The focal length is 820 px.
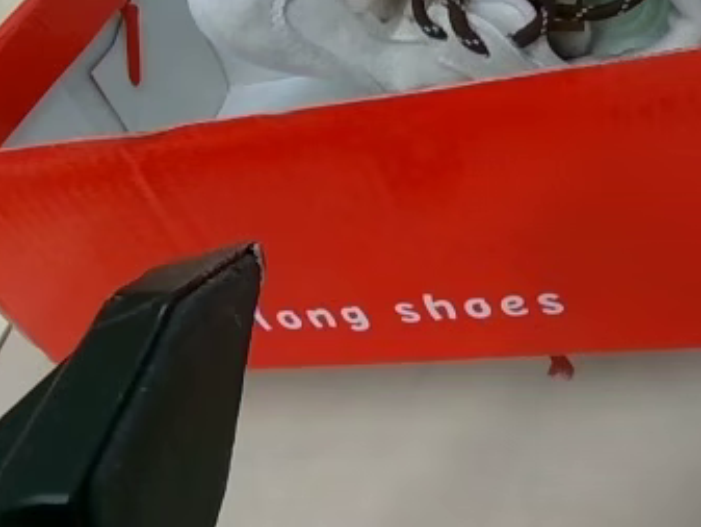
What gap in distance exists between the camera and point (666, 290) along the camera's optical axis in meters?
0.156

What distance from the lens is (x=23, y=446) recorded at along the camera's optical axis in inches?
2.60

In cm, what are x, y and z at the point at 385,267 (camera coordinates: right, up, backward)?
(0.8, -0.1, -17.4)

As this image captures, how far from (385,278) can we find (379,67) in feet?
0.229

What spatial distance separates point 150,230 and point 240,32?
0.248ft

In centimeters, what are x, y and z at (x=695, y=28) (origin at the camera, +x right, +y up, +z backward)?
(8.6, 5.9, -19.2)

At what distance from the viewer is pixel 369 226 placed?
163mm

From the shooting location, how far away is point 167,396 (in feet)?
0.243

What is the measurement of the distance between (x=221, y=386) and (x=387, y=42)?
0.147 meters

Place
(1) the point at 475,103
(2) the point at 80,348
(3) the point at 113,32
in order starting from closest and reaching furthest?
(2) the point at 80,348 → (1) the point at 475,103 → (3) the point at 113,32

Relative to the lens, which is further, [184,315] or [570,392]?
[570,392]

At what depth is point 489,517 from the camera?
0.193 meters

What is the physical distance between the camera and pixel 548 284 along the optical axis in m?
0.162

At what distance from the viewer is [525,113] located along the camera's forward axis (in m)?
0.135

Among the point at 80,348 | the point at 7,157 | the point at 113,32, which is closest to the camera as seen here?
the point at 80,348

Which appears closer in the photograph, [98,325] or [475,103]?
[98,325]

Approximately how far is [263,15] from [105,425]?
0.579ft

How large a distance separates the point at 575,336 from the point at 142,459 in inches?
4.74

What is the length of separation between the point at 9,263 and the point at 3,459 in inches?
6.01

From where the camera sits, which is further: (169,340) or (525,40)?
(525,40)

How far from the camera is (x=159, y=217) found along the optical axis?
0.175 meters

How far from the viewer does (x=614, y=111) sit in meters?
0.130

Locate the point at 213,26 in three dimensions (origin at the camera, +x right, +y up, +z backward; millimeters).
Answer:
(-37, 65, -228)
